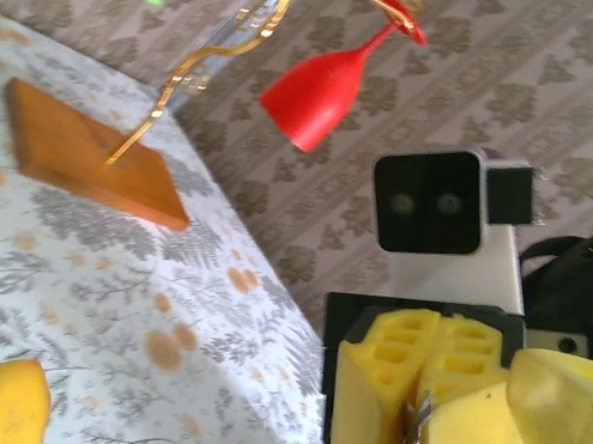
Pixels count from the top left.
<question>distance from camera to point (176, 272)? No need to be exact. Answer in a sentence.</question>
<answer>In this image, the depth of point (176, 272) is roughly 49 centimeters.</answer>
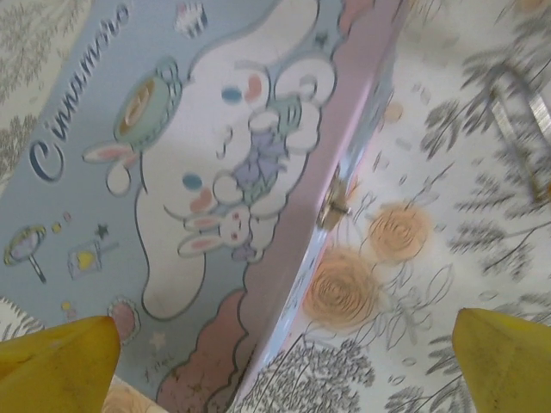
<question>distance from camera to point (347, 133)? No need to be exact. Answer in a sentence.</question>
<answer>In this image, the depth of point (347, 133) is roughly 11 centimeters.</answer>
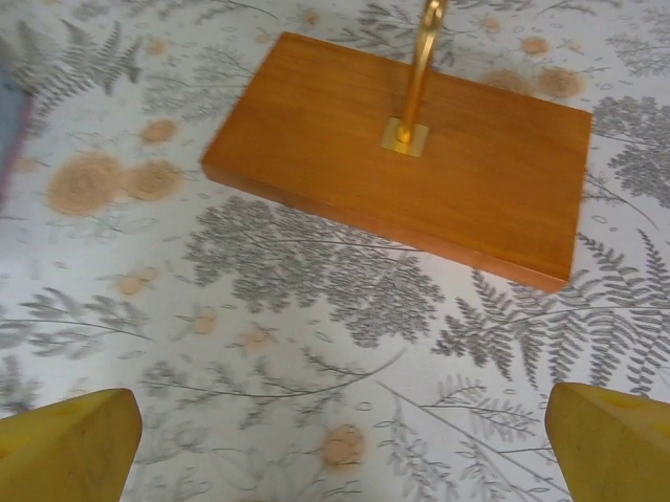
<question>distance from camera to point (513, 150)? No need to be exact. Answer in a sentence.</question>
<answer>In this image, the depth of point (513, 150) is roughly 24 centimeters.</answer>
